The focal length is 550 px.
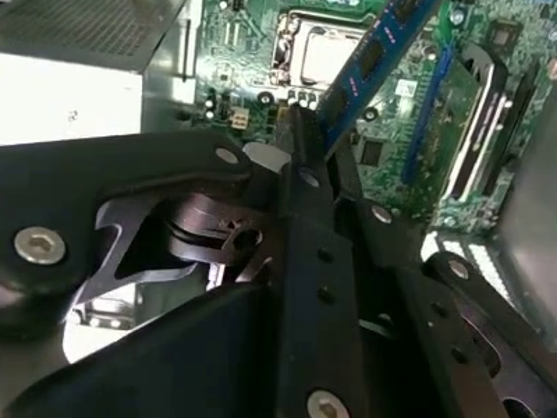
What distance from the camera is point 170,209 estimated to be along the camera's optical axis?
0.359 ft

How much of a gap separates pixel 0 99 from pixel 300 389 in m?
0.213

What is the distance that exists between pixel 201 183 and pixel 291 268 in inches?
1.14

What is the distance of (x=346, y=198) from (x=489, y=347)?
46mm

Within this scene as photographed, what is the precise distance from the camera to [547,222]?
370 millimetres

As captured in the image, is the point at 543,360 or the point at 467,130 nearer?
the point at 543,360

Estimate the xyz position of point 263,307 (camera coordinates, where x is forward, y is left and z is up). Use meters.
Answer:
(0.089, 0.002, -0.015)

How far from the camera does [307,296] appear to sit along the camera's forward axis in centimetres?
8.5

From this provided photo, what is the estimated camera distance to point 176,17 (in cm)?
30.6

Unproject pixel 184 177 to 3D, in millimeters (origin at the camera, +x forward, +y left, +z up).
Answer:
(103, 18, 6)

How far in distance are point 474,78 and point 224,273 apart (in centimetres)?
24.8

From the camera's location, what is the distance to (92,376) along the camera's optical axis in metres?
0.066

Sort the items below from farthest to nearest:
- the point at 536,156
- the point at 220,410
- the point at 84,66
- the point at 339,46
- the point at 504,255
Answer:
1. the point at 504,255
2. the point at 536,156
3. the point at 339,46
4. the point at 84,66
5. the point at 220,410

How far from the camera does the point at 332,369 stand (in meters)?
0.074

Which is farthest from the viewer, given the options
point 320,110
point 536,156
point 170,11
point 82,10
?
point 536,156

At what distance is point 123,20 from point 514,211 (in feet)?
1.004

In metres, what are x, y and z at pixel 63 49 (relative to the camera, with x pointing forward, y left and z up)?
(0.233, 0.093, 0.069)

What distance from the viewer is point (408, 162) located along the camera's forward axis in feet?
1.320

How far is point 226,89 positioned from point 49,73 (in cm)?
16.7

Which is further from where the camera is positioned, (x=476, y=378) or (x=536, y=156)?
(x=536, y=156)

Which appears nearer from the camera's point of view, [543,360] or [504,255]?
[543,360]

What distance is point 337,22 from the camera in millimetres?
347

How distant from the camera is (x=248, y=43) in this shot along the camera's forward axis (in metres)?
0.360
